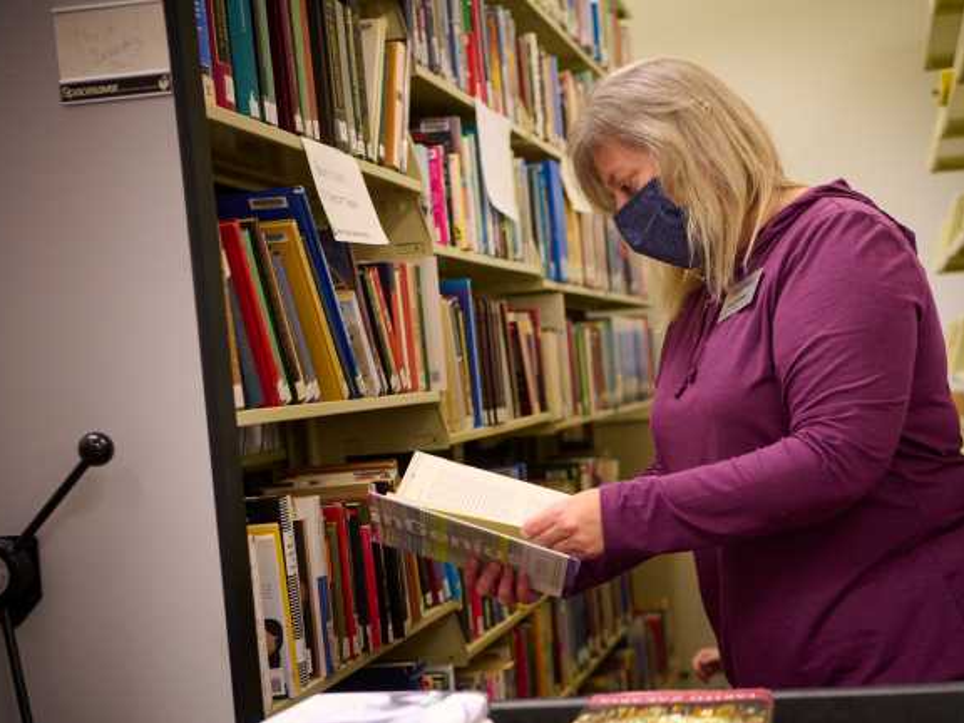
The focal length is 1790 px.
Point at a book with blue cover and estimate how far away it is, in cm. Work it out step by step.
Location: (313, 250)
Edges: (261, 191), (360, 395)
Size in the image = sqrt((360 - 261)^2 + (395 - 191)^2) = 227 px
True size: about 29.5 cm
Distance from the camera = focal length * true size / size in the image = 1790 * 29.5 / 227 = 232.6 cm
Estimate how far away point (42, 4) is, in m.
1.928
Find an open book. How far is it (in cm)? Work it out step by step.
Location: (471, 519)
Edges: (372, 494), (578, 561)
Size in the image = sqrt((578 - 372)^2 + (561 - 494)^2) = 217 px
True size: about 22.6 cm
Distance from the camera = focal length * true size / size in the image = 1790 * 22.6 / 217 = 186.4 cm
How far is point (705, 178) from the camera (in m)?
2.068
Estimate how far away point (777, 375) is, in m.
1.968
